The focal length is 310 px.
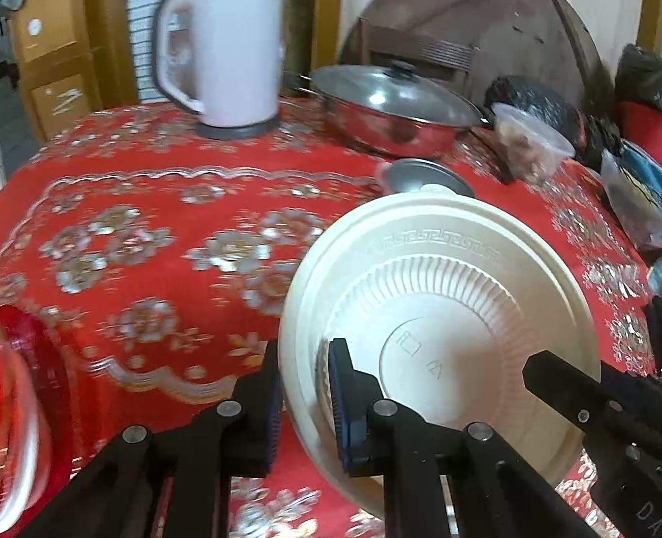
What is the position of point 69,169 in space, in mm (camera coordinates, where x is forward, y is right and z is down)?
(349, -410, -160)

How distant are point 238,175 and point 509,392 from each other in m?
0.349

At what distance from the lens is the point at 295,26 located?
78.0cm

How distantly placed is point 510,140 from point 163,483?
57.2cm

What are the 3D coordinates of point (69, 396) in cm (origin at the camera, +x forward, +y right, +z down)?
(16.1, -19.5, 9.8)

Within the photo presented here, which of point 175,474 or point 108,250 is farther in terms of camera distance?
point 108,250

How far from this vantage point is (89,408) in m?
0.161

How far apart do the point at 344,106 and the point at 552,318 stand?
1.137 ft

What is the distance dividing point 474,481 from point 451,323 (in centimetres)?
11.0

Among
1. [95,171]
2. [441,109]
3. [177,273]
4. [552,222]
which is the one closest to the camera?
[177,273]

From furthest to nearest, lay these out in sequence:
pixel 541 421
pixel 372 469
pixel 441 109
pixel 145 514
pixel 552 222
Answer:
pixel 441 109, pixel 552 222, pixel 541 421, pixel 372 469, pixel 145 514

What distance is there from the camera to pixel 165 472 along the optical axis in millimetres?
60

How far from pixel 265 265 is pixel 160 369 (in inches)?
4.92

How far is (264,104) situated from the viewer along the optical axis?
411 millimetres

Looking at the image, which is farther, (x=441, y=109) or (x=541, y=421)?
(x=441, y=109)

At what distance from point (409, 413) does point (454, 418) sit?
78 mm

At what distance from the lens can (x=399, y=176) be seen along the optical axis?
32.8 cm

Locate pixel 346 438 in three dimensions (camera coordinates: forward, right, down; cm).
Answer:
(7.3, 0.5, 4.4)

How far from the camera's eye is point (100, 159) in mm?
368

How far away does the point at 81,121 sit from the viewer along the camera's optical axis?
47.7 centimetres

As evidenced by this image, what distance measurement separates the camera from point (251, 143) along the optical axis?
41.2 centimetres

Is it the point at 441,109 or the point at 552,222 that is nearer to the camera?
the point at 552,222

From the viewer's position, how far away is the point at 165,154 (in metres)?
0.379
